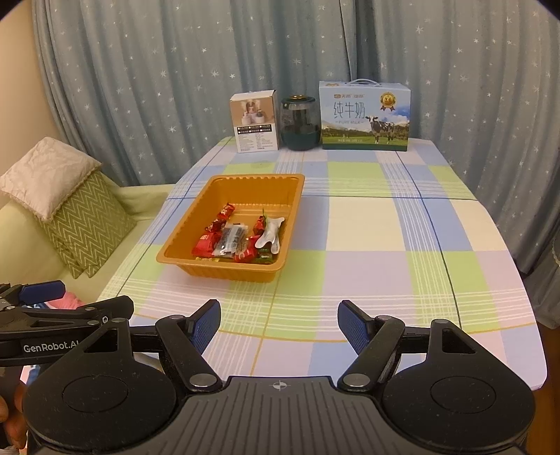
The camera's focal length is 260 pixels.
- depth of the desk @ (x=368, y=224): 497 mm.
- range to the spot at (x=385, y=154): 716 mm.
- distance from camera to the spot at (x=358, y=96): 643 mm.
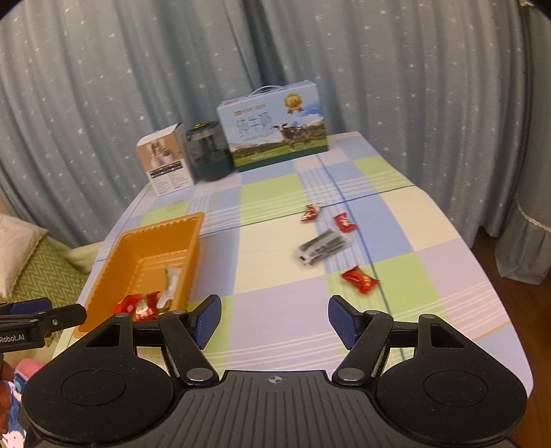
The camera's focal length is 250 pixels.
- depth of the grey striped packet @ (x=322, y=247): 398 mm.
- range to the spot at (x=171, y=244): 508 mm.
- distance from camera to the red candy @ (x=359, y=279): 341 mm.
